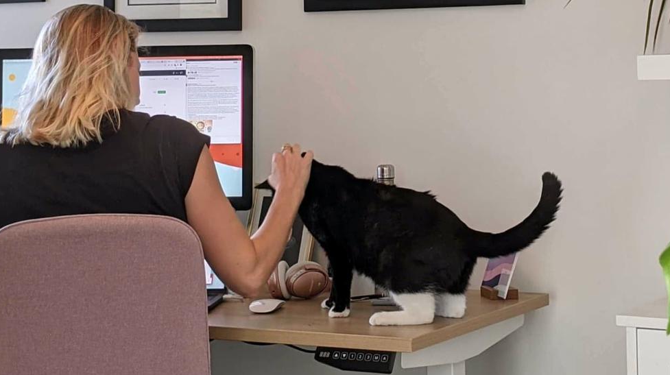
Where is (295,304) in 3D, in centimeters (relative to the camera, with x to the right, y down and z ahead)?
(-8, 25, 239)

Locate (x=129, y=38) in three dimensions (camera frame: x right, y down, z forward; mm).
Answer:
(-391, -284, 2111)

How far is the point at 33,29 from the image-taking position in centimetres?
309

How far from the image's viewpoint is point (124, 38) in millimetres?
2096

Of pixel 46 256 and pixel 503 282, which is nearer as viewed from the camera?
pixel 46 256

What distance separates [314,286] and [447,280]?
419 mm

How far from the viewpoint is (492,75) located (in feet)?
8.26

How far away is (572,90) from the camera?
2.44 m

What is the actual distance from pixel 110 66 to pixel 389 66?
2.68ft

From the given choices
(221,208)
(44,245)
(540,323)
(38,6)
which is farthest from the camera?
(38,6)

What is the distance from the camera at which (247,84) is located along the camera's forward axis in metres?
2.64

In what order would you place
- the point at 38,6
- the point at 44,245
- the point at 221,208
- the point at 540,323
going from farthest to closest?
1. the point at 38,6
2. the point at 540,323
3. the point at 221,208
4. the point at 44,245

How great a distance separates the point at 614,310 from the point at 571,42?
60 cm

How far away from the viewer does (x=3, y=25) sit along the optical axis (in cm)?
313

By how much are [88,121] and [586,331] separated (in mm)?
1199

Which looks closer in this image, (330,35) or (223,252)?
(223,252)

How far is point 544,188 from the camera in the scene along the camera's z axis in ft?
6.85

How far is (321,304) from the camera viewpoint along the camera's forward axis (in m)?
2.38

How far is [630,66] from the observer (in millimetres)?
2371

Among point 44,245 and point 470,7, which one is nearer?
point 44,245

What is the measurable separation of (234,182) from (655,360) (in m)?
1.11

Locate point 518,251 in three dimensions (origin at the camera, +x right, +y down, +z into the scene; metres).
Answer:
(0.37, 0.13, 2.20)

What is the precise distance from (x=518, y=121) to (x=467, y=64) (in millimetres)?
183
